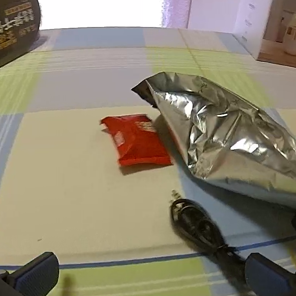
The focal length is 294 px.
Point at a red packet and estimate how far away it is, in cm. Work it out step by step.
Position in the image: (139, 142)
Opposite edges: (117, 150), (156, 132)
Size in pixels = √((156 - 117)² + (150 - 132)²) = 43 px
Real size ≈ 3.6 cm
Distance = focal length · real size / size in pixels = 294 · 3.6 / 43 = 24.6 cm
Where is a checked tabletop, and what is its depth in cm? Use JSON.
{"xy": [64, 178], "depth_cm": 22.4}
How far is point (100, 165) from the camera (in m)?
0.237
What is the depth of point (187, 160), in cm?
21.9
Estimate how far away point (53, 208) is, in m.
0.203
